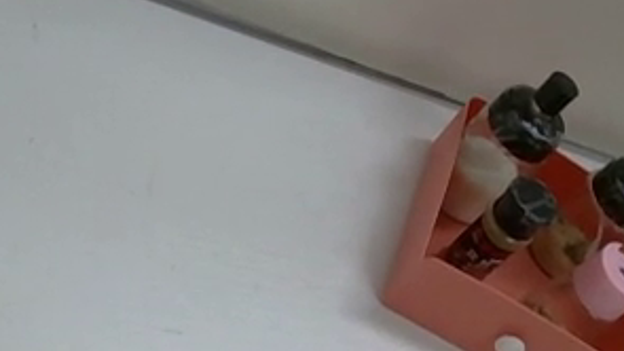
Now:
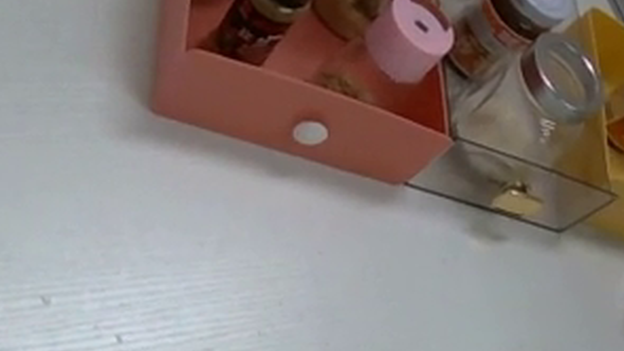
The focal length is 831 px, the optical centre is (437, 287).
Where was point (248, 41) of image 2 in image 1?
[473, 260]
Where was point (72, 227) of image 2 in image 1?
out of view
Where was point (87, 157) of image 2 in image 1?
[323, 328]
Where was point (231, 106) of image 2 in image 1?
[448, 311]
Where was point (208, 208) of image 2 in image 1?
out of view
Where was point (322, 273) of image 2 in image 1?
out of view
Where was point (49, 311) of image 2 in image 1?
out of view
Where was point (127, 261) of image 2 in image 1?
out of view
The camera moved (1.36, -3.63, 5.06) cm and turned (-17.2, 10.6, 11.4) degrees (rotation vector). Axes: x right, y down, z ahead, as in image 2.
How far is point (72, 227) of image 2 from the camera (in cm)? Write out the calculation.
Match in image 1: out of view, so can't triangulate
Depth by eye ≈ 44.4 cm
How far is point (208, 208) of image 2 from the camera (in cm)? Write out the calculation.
Match in image 1: out of view, so can't triangulate
Depth by eye ≈ 49.9 cm
